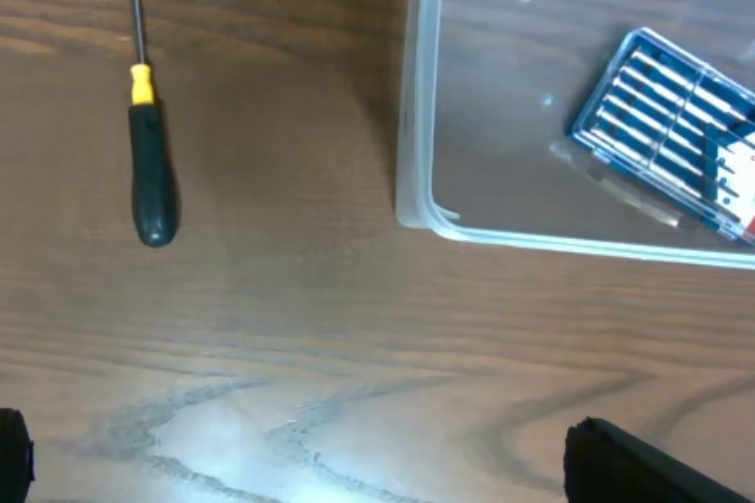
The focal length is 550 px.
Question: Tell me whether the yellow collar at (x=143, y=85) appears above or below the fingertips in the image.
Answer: In the image, the yellow collar at (x=143, y=85) is above the fingertips.

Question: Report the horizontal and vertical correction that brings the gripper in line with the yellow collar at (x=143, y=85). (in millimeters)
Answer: For a straight-on approach to the yellow collar at (x=143, y=85), shift the end effector 87 millimeters to the left and 20 millimeters up.

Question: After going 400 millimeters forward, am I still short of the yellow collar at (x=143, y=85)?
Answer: No.

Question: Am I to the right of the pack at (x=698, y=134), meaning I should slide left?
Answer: No.

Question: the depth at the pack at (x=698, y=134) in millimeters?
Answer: The pack at (x=698, y=134) sits 324 millimeters from the camera.

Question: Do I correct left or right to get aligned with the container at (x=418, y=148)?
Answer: From the hand's current position, the container at (x=418, y=148) is to the right.

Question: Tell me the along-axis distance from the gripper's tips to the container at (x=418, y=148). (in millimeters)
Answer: The approach-axis offset between the TCP and the container at (x=418, y=148) is 240 millimeters.

